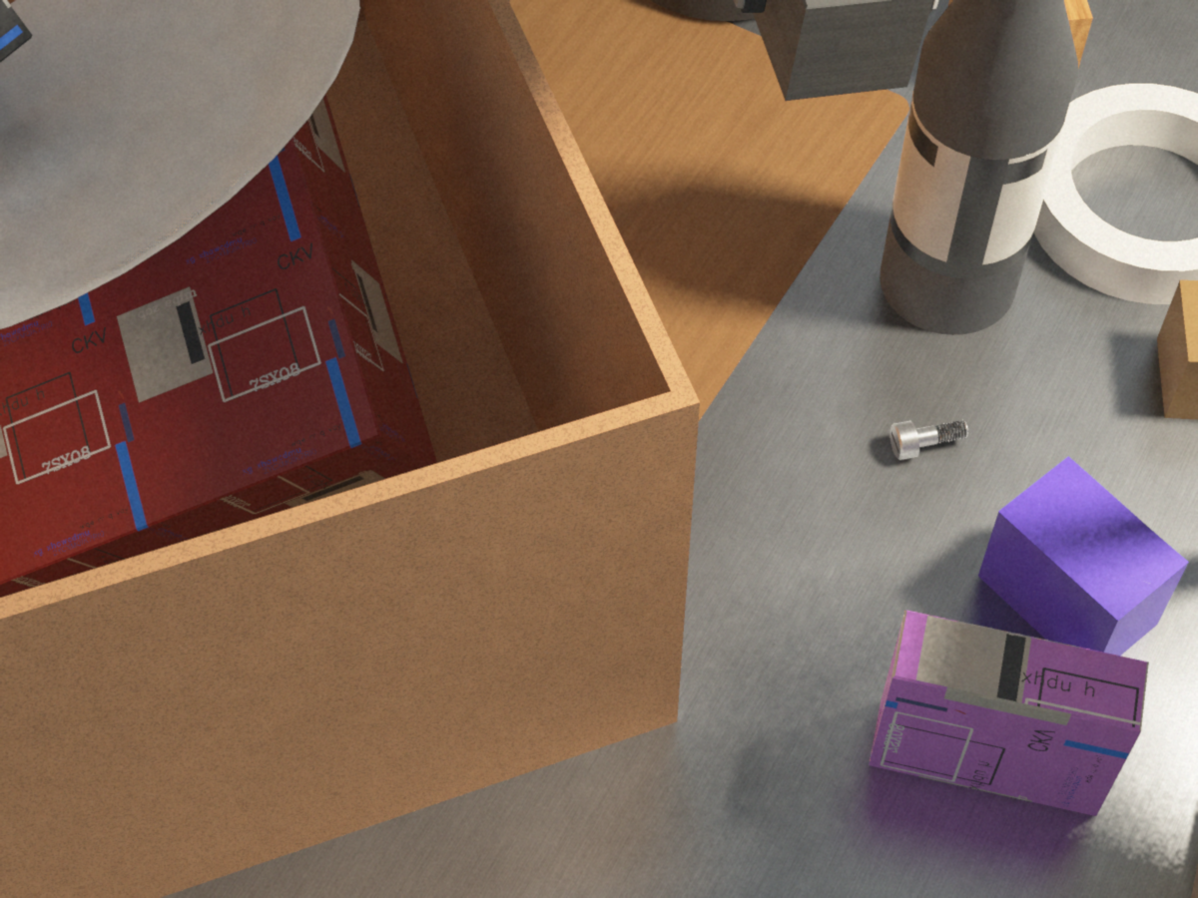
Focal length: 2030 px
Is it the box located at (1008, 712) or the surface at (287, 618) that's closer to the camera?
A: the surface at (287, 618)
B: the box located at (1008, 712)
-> A
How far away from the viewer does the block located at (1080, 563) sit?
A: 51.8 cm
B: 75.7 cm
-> B
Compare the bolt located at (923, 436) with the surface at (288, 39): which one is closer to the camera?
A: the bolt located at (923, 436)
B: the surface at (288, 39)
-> B
